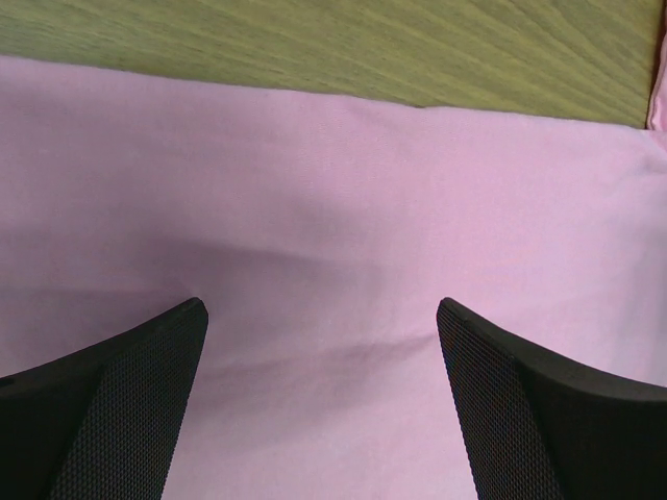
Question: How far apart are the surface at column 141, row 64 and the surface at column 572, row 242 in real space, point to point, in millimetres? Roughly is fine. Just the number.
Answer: 253

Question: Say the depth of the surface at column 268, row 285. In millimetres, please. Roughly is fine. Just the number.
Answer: 164

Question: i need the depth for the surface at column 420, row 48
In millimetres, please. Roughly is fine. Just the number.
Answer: 171

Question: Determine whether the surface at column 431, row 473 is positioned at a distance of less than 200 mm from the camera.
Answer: no

